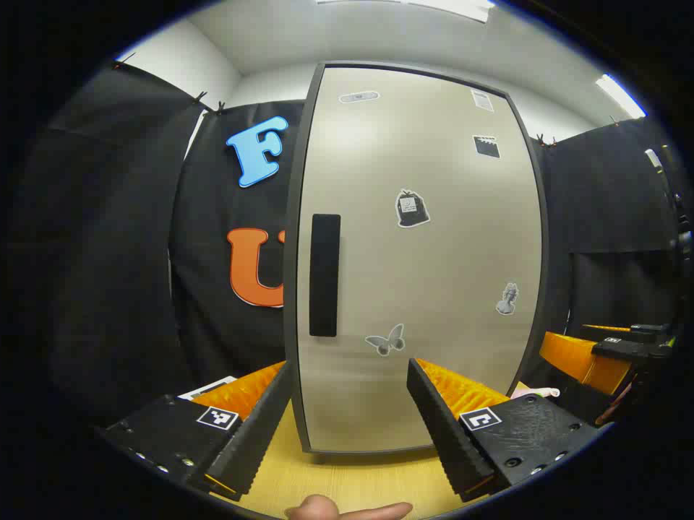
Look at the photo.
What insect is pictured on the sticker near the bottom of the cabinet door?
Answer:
A butterfly
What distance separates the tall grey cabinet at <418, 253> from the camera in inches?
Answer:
about 10.2 inches
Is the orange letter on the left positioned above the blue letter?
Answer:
No, it's below
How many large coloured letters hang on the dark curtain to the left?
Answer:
Two
